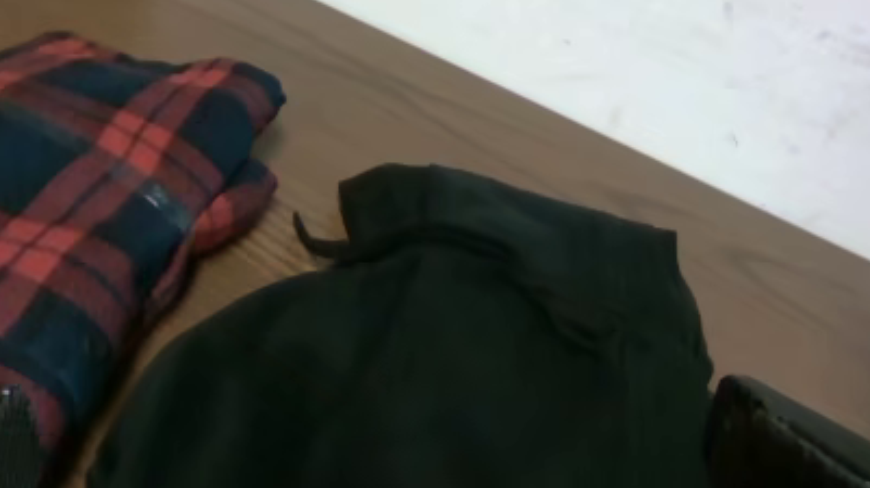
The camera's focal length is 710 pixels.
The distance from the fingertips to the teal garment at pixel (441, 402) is 16.6 centimetres.
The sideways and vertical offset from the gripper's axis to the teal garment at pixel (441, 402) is 3.1 centimetres to the right and 11.3 centimetres down.
